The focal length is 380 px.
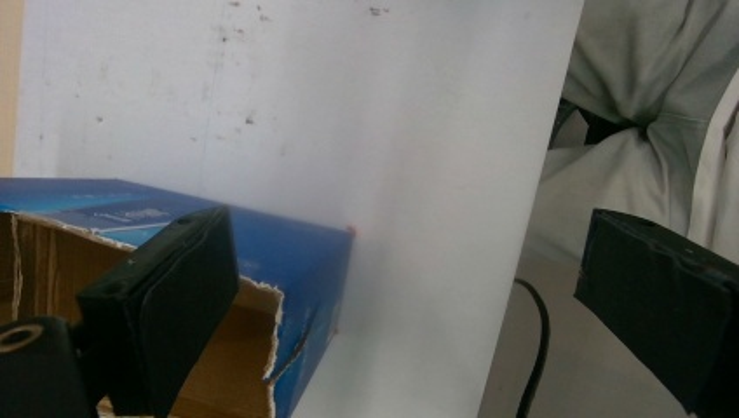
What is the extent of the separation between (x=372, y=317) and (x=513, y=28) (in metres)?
0.271

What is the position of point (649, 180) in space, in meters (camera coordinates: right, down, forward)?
(0.305, -0.032, 0.409)

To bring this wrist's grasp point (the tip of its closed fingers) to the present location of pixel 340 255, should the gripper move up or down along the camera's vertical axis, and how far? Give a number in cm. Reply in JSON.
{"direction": "down", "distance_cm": 2.8}

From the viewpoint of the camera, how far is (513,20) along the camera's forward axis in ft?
0.984

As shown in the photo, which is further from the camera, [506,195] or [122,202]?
[506,195]

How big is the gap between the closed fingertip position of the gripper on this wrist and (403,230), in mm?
217

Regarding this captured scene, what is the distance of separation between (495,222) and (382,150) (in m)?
0.113

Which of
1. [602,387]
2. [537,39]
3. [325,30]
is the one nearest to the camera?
[537,39]

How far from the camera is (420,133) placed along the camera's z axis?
0.319 m

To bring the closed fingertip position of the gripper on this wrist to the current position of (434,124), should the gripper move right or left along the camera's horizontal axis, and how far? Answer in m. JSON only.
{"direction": "right", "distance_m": 0.045}

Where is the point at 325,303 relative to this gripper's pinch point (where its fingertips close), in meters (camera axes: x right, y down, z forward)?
(-0.041, 0.059, 0.154)

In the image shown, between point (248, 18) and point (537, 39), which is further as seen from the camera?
point (248, 18)

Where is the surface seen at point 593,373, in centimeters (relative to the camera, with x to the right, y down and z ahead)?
(56.7, 41.6, 95.1)

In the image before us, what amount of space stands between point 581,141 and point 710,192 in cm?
22.4

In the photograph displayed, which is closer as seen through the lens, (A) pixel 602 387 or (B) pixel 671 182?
(B) pixel 671 182

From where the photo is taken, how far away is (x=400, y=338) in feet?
1.118

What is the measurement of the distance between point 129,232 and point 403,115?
0.711 feet

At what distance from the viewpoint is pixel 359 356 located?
348mm

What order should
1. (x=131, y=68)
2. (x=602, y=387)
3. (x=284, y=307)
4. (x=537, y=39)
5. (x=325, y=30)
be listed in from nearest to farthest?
(x=284, y=307)
(x=537, y=39)
(x=325, y=30)
(x=131, y=68)
(x=602, y=387)

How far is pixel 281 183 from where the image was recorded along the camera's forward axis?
1.119ft

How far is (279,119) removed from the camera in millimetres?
335

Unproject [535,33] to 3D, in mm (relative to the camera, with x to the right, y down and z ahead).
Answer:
(132, -140, 299)

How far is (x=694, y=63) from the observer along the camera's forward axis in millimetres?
380

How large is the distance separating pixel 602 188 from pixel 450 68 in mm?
242

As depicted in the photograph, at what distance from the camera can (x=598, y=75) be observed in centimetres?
44.5

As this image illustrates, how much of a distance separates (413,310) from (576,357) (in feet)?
2.734

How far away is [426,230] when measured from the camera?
0.327 metres
